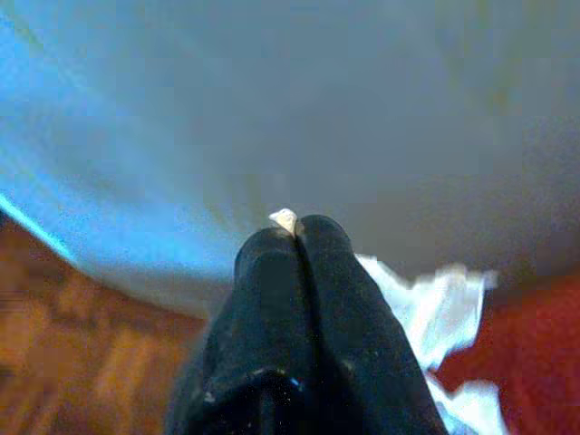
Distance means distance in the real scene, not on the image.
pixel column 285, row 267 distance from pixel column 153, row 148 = 305 millimeters
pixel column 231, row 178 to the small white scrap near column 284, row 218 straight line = 253 millimeters
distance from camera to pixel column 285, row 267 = 69 millimeters
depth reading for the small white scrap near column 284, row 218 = 103 millimeters
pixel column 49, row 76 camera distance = 286 millimeters
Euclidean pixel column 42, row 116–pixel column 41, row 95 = 36 millimeters
